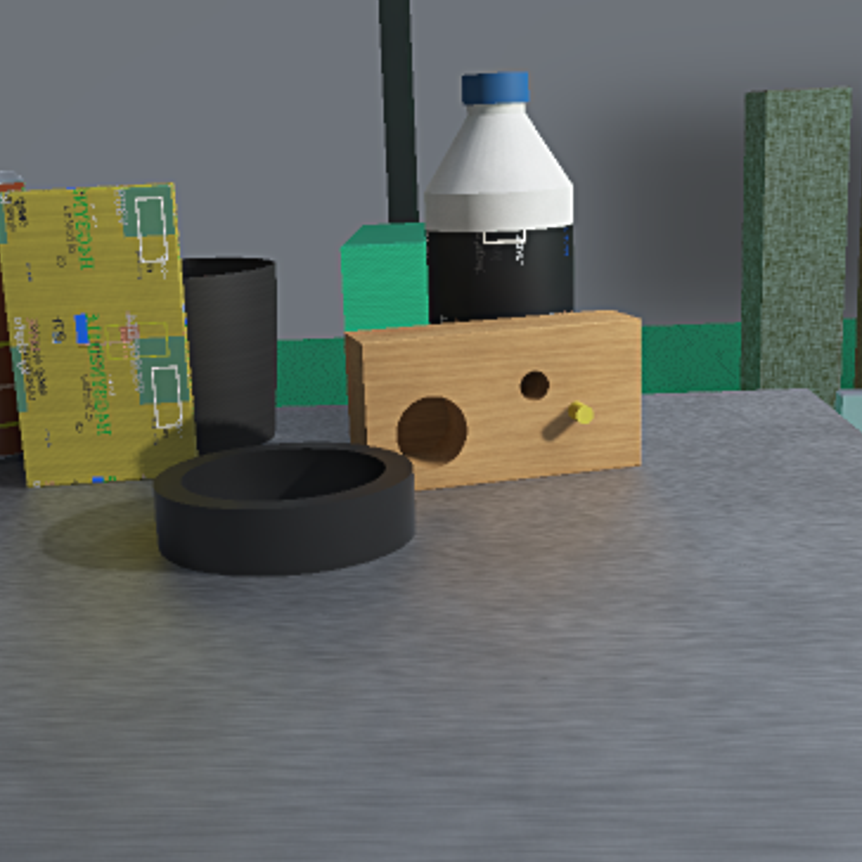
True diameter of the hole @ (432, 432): 3.0cm
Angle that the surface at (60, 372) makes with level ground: 90°
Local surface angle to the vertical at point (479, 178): 33°
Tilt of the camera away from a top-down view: 77°
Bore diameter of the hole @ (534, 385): 1.3cm
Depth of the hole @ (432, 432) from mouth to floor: 2.8cm
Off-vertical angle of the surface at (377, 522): 0°
